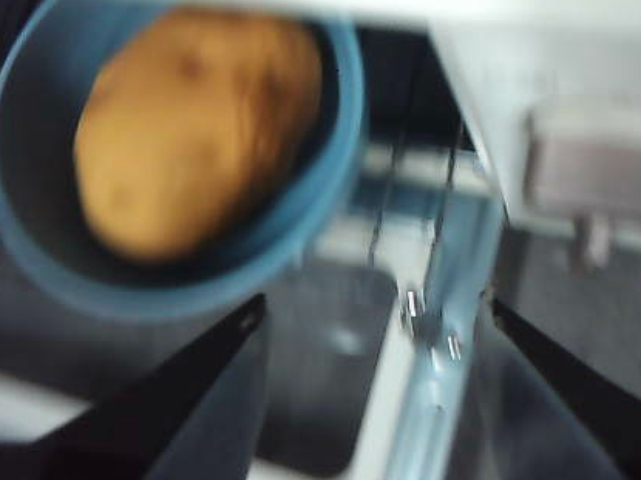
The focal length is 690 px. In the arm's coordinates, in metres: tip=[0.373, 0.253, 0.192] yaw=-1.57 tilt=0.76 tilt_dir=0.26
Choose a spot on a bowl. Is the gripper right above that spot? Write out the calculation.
Bowl: pixel (198, 297)
Going straight down, the gripper lands at: (455, 373)
Error right in the picture ≈ -0.061 m
Error up in the picture ≈ 0.014 m
Picture right, in the arm's axes = (cos(yaw), sin(yaw)) = (cos(-1.57), sin(-1.57)) = (0.001, -1.000)
Picture up, in the arm's axes = (-sin(yaw), cos(yaw)) = (1.000, 0.001)
Move = error right * picture right + error up * picture up = -0.061 * (0.001, -1.000) + 0.014 * (1.000, 0.001) = (0.014, 0.061) m
Target = tip + move = (0.373, 0.253) + (0.014, 0.061) = (0.387, 0.314) m
Length of the move = sqrt(0.014^2 + 0.061^2) = 0.063 m
Lined up (within 0.02 m)? 0.063 >= 0.02, so no
